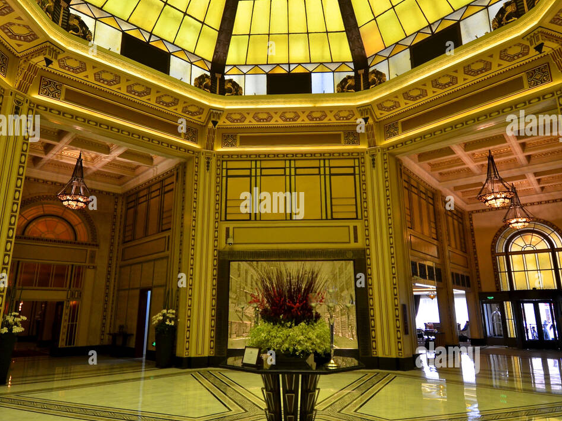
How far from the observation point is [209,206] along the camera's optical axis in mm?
9091

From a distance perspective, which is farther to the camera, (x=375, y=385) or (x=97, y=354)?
(x=97, y=354)

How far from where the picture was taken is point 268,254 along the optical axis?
8.83 m

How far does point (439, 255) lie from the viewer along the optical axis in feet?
39.2

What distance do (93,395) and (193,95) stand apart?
622 centimetres

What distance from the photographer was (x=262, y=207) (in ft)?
30.0

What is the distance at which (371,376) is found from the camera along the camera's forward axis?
7.33 metres

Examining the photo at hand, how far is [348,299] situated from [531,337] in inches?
369

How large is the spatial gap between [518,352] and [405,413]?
33.3 ft

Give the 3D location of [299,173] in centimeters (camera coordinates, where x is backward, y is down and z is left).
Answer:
(-935, -89, -43)

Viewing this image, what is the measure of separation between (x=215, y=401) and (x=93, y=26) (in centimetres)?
714

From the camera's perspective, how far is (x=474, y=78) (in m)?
7.72

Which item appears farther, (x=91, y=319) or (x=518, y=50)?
(x=91, y=319)

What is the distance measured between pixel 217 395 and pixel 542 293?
1337cm

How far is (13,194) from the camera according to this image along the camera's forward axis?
631 centimetres

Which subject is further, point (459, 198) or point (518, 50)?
point (459, 198)

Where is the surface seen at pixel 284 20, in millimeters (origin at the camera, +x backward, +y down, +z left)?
(-9071, -4359, -80)

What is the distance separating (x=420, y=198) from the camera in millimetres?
11380

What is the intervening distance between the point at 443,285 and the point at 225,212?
7.16 metres

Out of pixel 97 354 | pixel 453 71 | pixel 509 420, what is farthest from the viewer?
pixel 97 354

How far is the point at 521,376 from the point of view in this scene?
724 centimetres

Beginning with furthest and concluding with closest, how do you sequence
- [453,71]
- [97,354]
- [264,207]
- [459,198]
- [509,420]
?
[459,198]
[97,354]
[264,207]
[453,71]
[509,420]

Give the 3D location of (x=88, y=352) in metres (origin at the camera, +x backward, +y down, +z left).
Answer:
(-10.88, 4.18, 5.66)
